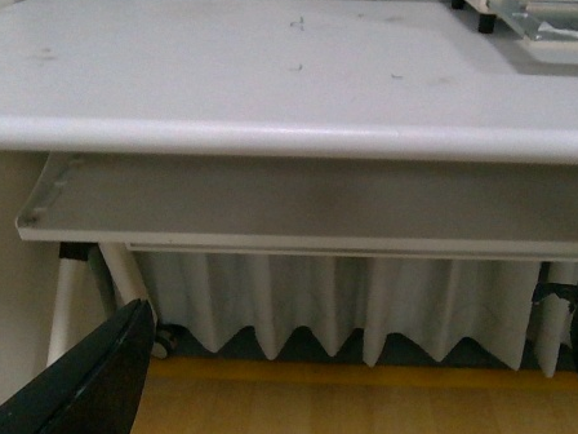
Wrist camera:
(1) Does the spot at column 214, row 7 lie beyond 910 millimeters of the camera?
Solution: No
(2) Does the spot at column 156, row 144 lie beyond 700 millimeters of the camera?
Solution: No
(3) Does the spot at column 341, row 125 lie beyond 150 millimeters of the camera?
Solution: Yes
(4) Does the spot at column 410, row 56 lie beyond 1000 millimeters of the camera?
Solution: No
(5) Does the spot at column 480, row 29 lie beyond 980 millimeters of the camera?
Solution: No
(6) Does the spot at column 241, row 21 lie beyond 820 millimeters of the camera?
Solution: No
